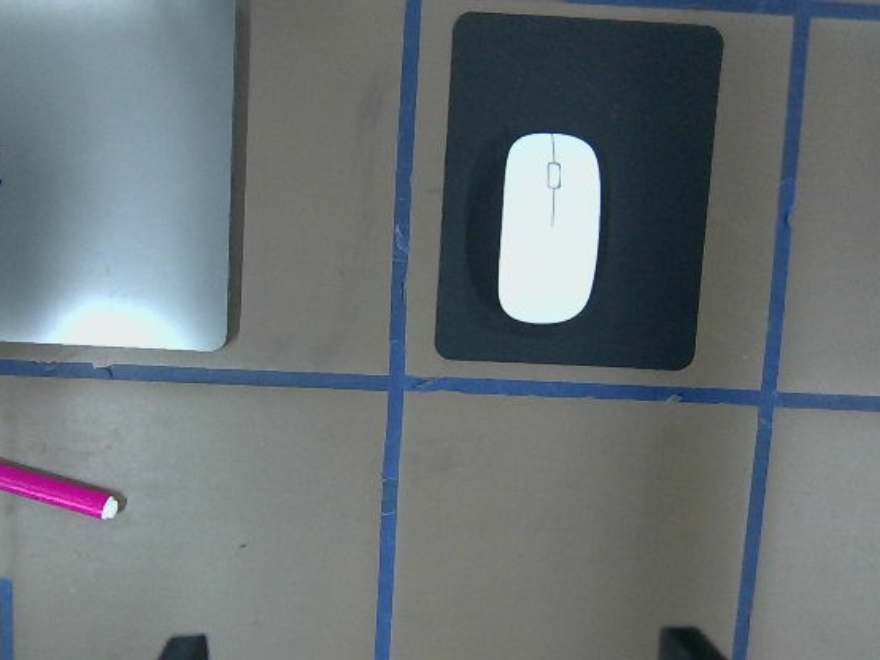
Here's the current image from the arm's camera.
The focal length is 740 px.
Is the mouse more than 9 centimeters in width?
A: Yes B: No
=> B
Quick one: depth of the mouse?
A: 16.5 centimeters B: 70.4 centimeters C: 26.7 centimeters D: 43.4 centimeters
=> D
How big is the mouse along its longest side?
A: 11.1 centimeters B: 6.9 centimeters
=> A
